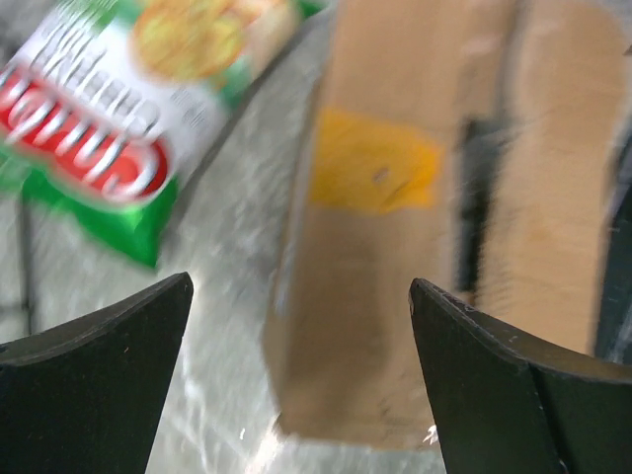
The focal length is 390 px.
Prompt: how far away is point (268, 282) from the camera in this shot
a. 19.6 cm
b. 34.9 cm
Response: b

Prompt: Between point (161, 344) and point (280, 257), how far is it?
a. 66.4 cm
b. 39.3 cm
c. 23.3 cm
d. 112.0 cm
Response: c

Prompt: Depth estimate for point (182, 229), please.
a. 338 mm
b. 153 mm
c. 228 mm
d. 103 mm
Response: a

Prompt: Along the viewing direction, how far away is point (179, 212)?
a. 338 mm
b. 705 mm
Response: a

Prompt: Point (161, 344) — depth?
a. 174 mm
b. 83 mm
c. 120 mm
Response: c

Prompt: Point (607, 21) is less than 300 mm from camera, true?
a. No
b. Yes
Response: b

